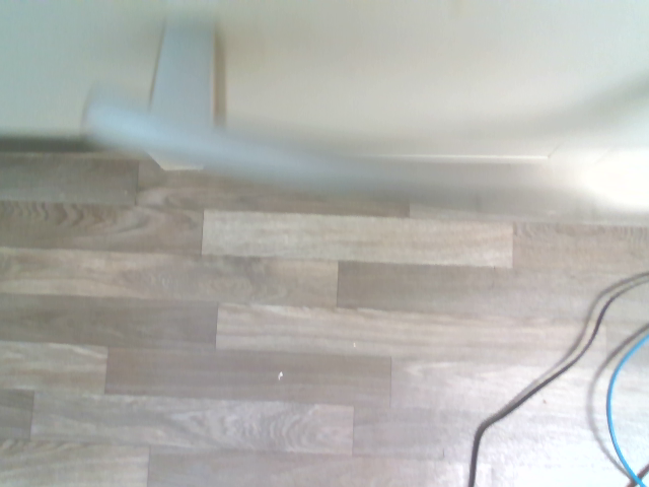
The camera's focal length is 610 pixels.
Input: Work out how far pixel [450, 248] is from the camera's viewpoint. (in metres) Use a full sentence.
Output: Measured from the camera, pixel [450, 248] is 0.892 m away.
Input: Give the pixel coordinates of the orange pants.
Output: I can't spot any orange pants.
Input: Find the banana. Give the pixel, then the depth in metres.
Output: I can't answer that: there isn't a banana in the photo.
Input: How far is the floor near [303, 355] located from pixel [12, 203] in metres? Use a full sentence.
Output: The distance from the floor near [303, 355] to pixel [12, 203] is 0.481 m.
